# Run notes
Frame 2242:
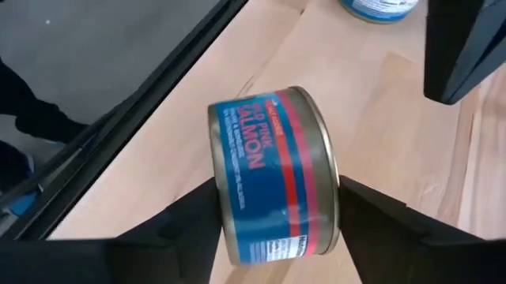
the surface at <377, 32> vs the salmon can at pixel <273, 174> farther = the surface at <377, 32>
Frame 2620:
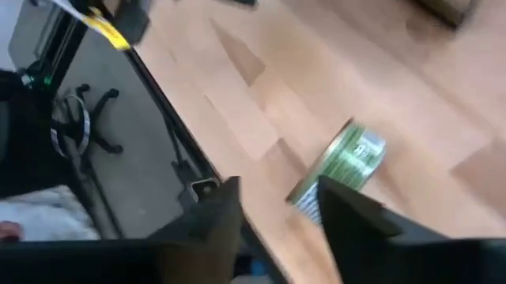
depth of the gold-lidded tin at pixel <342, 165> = 173 mm
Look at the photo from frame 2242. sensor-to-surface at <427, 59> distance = 114 mm
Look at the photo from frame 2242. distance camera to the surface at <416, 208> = 177 mm
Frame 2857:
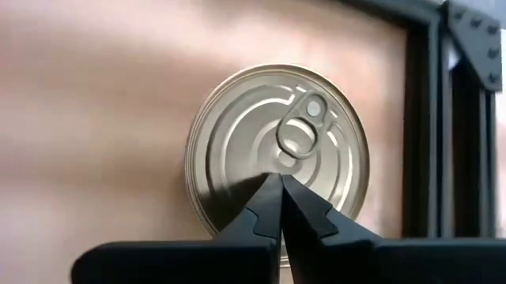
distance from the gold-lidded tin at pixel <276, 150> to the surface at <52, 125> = 100 mm
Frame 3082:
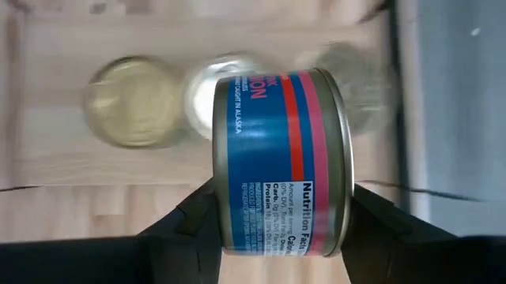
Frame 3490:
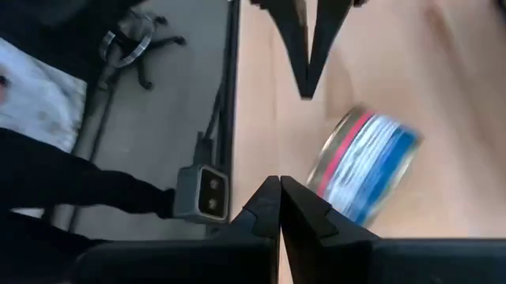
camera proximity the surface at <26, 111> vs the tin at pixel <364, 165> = the tin at pixel <364, 165>
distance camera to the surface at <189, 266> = 36 mm
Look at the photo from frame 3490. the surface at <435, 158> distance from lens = 204 mm
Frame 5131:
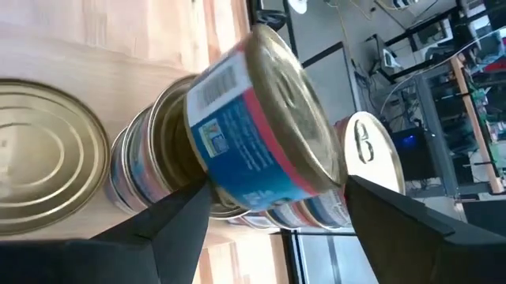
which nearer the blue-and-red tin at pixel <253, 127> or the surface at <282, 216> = the blue-and-red tin at pixel <253, 127>
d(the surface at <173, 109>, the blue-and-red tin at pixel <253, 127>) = 68 mm
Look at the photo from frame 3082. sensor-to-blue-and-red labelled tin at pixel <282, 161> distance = 81 mm
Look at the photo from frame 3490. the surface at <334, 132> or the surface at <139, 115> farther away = the surface at <139, 115>
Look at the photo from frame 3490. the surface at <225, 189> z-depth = 248 mm
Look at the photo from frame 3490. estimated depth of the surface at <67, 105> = 1766 mm
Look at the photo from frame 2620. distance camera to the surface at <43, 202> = 1711 mm
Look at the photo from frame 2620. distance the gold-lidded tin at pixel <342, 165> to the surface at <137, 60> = 365 mm
